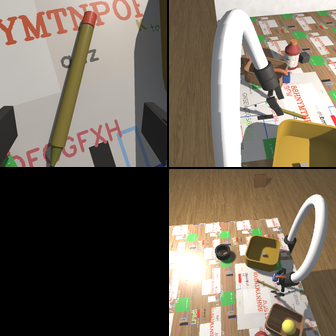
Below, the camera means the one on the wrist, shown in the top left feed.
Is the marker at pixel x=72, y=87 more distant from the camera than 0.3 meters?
No
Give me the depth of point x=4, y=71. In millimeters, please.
139 millimeters
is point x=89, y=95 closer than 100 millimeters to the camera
No
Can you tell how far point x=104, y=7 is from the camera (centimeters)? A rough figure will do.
17 centimeters
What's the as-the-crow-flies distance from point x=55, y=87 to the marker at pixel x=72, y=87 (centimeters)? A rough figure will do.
2 centimeters
